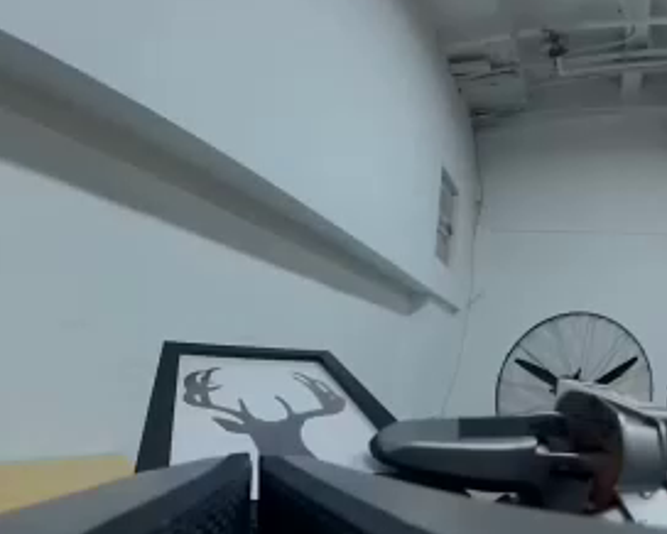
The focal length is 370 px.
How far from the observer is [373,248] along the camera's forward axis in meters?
1.461

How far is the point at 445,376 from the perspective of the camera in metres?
2.704

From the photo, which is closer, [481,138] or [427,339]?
[427,339]

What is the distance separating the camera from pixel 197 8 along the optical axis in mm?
708

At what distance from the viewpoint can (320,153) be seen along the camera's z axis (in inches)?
44.52

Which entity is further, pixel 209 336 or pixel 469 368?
pixel 469 368

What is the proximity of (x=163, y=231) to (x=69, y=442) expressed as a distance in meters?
0.551

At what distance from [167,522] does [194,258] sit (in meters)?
0.935

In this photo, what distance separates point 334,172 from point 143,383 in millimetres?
864

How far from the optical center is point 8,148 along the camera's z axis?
520 millimetres

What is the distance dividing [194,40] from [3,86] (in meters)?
0.418

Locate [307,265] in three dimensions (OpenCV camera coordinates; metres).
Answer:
(-0.094, -0.005, 1.378)

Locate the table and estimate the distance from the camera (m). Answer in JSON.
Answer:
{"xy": [1, 493], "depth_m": 0.417}

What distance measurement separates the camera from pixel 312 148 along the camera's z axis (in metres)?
1.102

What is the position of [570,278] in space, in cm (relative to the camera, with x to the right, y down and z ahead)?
(170.8, 7.2, 254.4)

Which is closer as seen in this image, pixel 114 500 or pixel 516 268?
pixel 114 500

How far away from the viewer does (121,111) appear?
24.88 inches

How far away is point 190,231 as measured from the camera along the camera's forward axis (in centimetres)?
91.7
